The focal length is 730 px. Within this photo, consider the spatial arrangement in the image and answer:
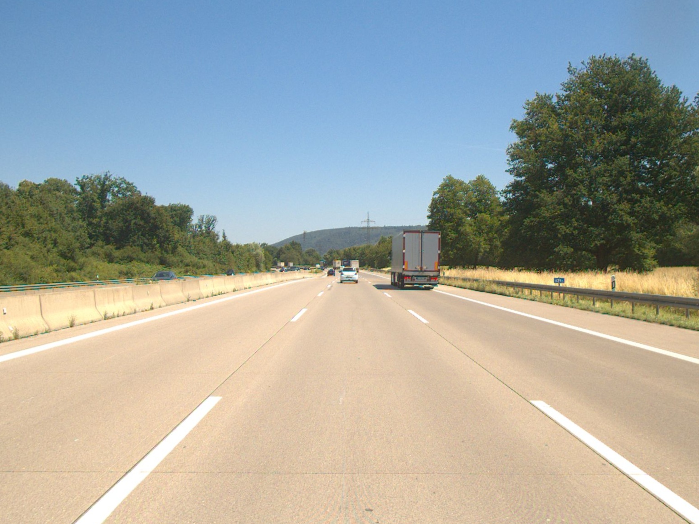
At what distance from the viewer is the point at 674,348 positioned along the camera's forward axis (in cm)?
1419

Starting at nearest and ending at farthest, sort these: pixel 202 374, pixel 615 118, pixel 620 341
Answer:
pixel 202 374 → pixel 620 341 → pixel 615 118

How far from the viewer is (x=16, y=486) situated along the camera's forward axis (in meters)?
5.10

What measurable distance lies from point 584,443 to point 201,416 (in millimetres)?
3735

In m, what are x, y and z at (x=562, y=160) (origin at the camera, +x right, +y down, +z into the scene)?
(18.78, -8.49, 64.26)

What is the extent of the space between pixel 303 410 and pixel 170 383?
2434mm

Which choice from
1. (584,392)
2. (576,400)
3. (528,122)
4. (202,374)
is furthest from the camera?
(528,122)

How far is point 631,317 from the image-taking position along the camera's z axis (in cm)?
2324

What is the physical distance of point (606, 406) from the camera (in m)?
8.10

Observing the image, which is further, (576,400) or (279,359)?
(279,359)

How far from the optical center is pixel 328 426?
22.8 ft

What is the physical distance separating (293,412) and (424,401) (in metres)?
1.60

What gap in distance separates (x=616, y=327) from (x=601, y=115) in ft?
171

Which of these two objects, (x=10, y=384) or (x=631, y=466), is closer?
(x=631, y=466)

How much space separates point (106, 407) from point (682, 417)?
6.04 m

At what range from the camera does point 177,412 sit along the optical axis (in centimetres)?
776

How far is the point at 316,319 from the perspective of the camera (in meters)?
21.1

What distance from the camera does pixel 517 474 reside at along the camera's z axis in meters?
5.44

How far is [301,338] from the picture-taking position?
15432 millimetres

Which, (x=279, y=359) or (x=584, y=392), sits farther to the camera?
(x=279, y=359)

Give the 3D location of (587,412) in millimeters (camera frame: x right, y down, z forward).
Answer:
(2548, 1536, 7801)

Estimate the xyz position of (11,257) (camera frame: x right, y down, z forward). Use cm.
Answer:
(-3108, -40, 6830)

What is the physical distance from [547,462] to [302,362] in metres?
6.36
